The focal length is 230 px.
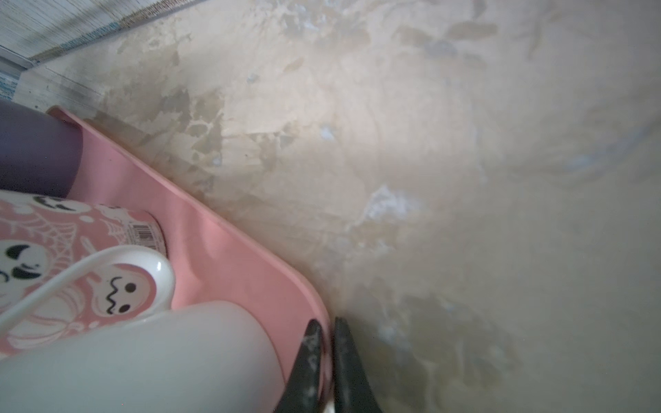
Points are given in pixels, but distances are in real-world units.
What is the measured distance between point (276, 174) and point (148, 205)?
0.106 meters

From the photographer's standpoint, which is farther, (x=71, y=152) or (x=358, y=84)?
(x=71, y=152)

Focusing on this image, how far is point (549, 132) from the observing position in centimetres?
8.4

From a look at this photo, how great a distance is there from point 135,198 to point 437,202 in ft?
0.668

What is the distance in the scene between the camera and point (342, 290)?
4.08 inches

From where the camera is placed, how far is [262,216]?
12.8cm

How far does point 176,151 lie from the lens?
167mm

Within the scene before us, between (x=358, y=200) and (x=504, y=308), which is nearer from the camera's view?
(x=504, y=308)

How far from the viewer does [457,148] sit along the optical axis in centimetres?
9.5

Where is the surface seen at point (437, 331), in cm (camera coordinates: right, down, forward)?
(4.2, 4.5, 8.7)

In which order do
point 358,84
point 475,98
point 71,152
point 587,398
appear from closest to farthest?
point 587,398
point 475,98
point 358,84
point 71,152

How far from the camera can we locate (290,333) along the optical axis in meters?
0.103

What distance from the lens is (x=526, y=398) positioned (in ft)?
0.245

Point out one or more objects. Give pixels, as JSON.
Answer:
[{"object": "white mug", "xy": [143, 357]}]

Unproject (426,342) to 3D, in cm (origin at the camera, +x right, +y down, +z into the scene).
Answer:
(3.8, 4.9, 8.8)

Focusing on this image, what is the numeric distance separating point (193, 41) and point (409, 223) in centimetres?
20.8

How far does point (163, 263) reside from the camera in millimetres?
117

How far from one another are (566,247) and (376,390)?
0.083 meters
